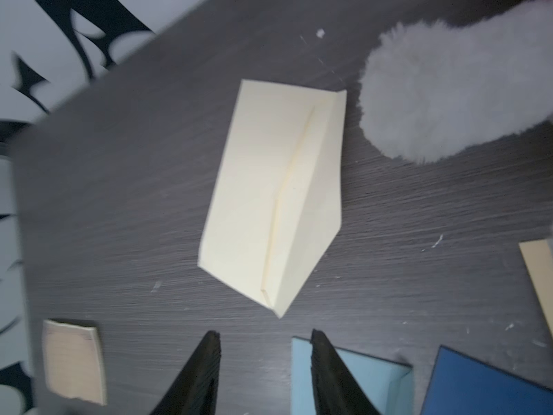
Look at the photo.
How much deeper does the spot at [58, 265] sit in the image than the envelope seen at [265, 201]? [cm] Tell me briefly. Estimated 18 cm.
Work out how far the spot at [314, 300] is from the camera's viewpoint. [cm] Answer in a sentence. The camera is 24 cm from the spot at [314, 300].
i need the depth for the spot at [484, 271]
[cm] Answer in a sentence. It's about 18 cm away.
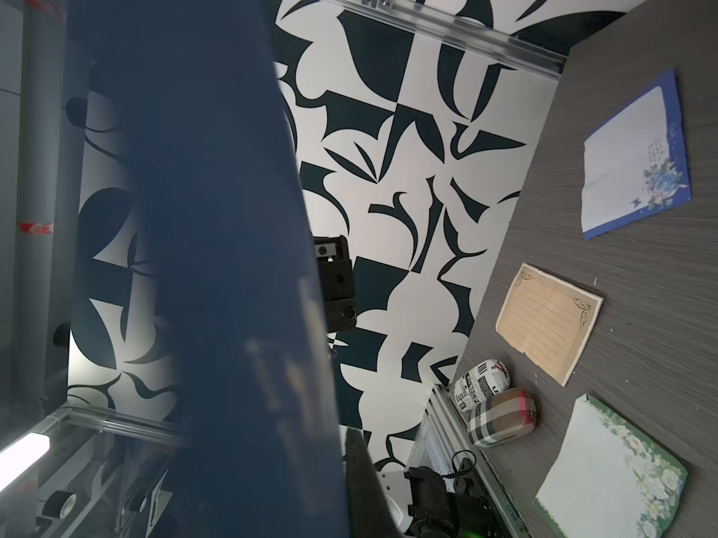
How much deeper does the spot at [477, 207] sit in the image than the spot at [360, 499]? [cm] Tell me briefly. Estimated 64 cm.
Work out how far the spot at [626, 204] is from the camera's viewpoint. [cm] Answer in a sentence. The camera is 40 cm from the spot at [626, 204].
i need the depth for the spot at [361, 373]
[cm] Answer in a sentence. It's about 77 cm away.
